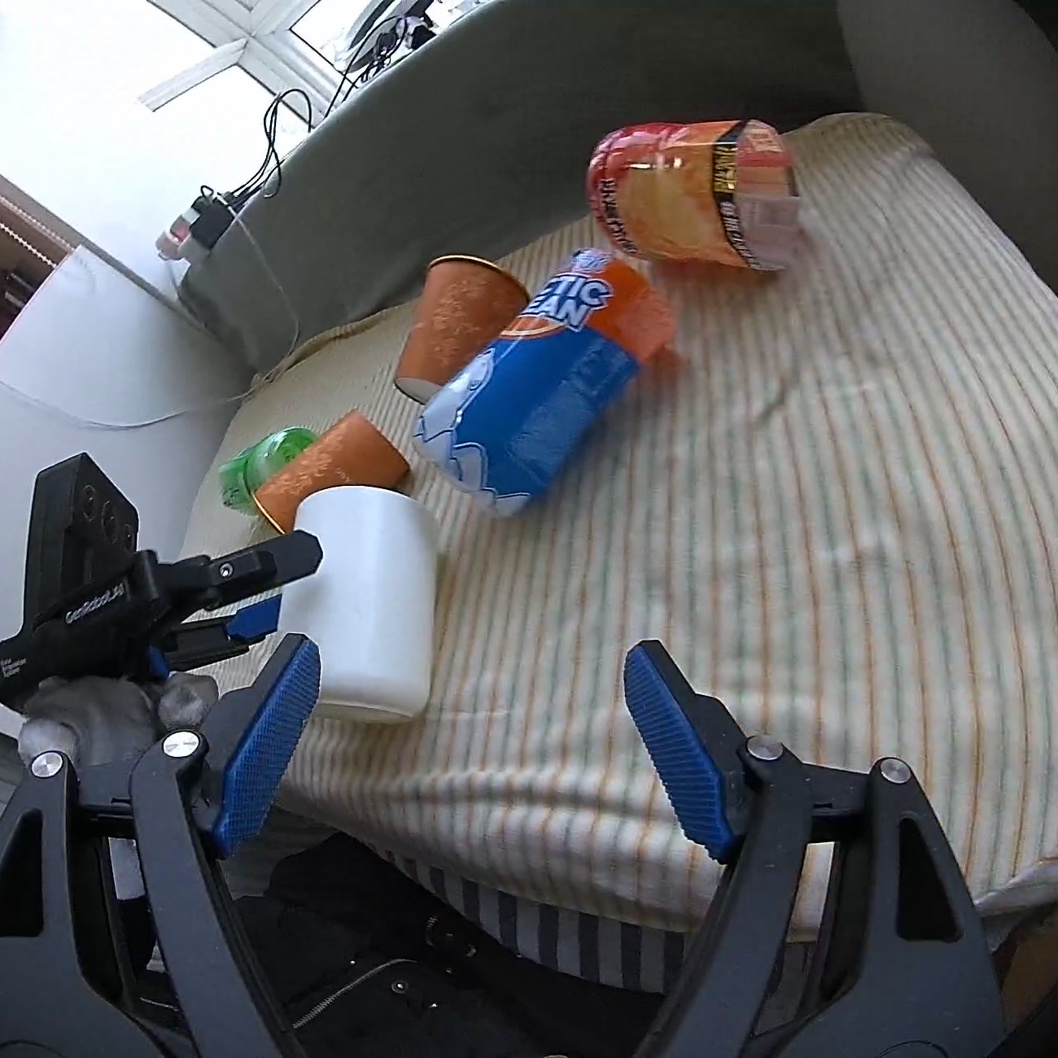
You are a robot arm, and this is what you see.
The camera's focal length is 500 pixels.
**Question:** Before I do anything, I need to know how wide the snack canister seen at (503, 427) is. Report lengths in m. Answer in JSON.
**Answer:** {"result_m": 0.054}

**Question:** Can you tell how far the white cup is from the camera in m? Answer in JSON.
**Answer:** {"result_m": 0.199}

